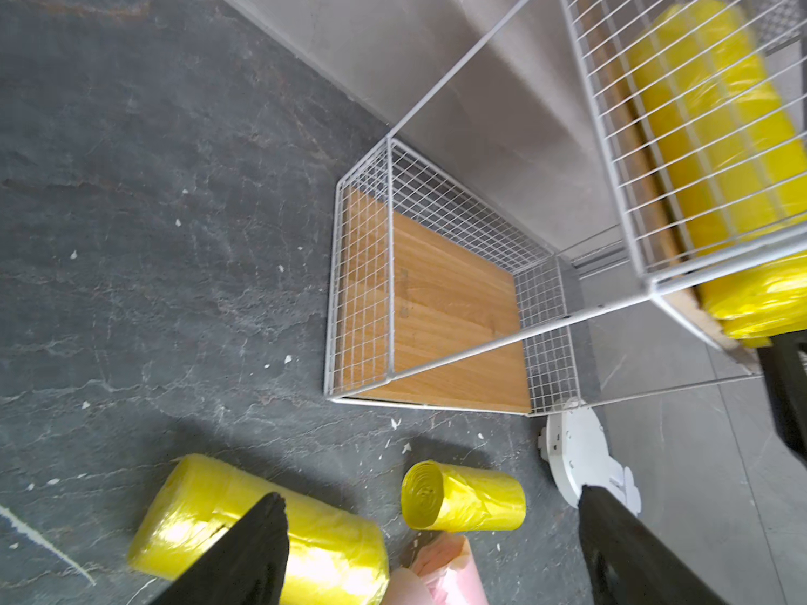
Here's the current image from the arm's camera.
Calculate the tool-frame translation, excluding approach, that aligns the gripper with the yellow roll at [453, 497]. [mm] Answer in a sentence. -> The alignment correction needed for the yellow roll at [453, 497] in the gripper frame is 14 mm to the right and 168 mm down.
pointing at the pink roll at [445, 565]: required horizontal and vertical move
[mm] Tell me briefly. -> Approximately 8 mm to the right and 208 mm down.
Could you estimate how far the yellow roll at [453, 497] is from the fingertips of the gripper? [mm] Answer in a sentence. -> Distance is 215 mm.
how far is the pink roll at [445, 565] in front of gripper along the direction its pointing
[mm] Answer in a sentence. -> It's 107 mm.
